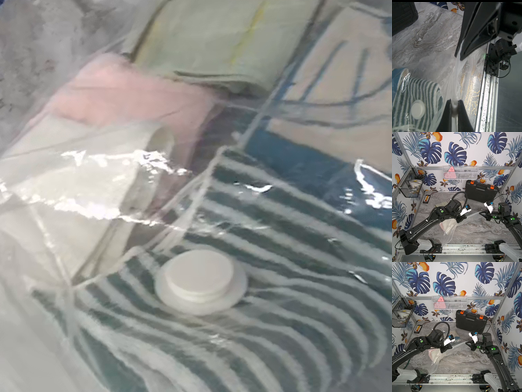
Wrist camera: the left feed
Query: Estimate the true distance between the pink towel near (133, 99) and pixel (249, 90).
Result: 0.107 m
Query: Is the pink towel near (133, 99) in excess of 0.8 m from the lens? Write 1 for yes and 0 for no.
Result: 0
Query: Range to pixel (209, 83)?
Result: 0.511 m
Query: Pixel (246, 20) — depth?
Result: 0.551 m
